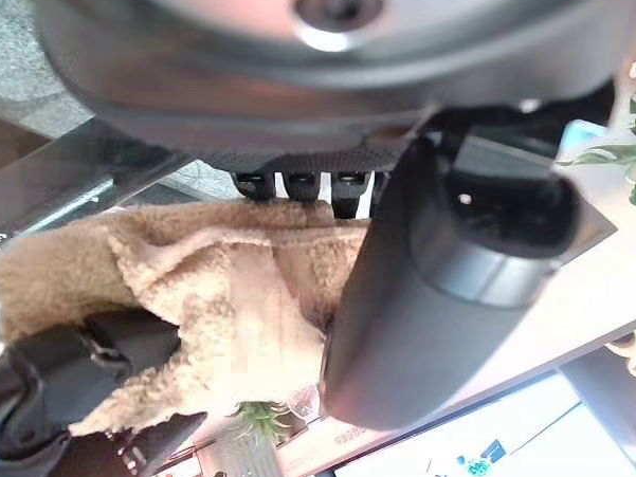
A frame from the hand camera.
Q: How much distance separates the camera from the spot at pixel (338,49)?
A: 48 mm.
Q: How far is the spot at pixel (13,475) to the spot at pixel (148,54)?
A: 128 mm.
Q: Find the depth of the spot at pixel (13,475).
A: 95 mm.
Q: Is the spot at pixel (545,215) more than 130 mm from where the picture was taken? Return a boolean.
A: False
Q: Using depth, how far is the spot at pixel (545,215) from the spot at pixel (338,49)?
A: 43 mm.
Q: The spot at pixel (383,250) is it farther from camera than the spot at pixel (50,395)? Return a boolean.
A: False
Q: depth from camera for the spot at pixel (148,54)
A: 50 mm.
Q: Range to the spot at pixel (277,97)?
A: 54 mm.
